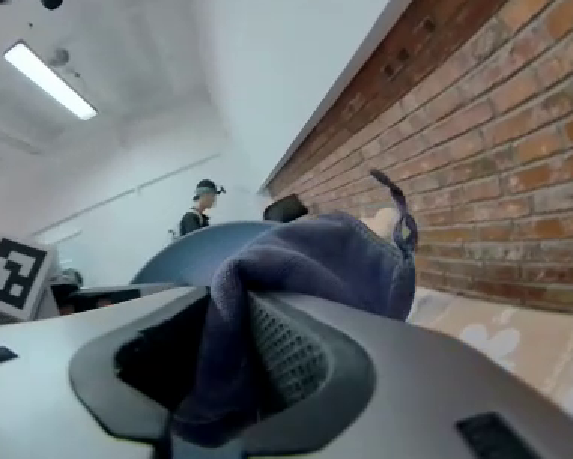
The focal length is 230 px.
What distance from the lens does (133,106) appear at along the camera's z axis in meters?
2.439

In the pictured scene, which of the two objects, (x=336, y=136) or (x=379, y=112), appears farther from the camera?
(x=336, y=136)

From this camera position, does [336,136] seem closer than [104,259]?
Yes

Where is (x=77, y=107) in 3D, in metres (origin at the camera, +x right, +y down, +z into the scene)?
(-2.136, -1.189, 1.474)

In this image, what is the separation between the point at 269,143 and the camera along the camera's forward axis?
153.7 cm

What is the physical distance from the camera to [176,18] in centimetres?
145.4

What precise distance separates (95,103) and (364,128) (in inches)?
125.74

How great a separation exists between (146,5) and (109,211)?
8.908ft

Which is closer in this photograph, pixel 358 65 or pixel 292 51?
pixel 358 65

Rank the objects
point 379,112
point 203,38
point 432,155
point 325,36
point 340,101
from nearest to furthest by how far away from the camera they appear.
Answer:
1. point 325,36
2. point 432,155
3. point 379,112
4. point 340,101
5. point 203,38

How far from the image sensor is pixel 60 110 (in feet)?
5.943

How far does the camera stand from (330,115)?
1006 millimetres

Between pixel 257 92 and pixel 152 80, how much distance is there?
6.742 feet

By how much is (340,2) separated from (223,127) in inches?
114.38

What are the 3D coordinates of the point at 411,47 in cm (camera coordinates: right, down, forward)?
(37.6, -46.0, 48.7)

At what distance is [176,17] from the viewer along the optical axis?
1432 millimetres

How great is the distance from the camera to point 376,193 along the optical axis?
3.267 ft

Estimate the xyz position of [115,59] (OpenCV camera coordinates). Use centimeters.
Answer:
(-178.1, -178.6, 152.0)

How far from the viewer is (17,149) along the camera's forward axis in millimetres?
1834

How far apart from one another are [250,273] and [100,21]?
2570mm

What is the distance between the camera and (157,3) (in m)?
1.178

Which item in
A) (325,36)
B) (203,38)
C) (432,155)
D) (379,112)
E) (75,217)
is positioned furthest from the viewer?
(75,217)

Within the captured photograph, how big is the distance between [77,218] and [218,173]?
7.543 feet
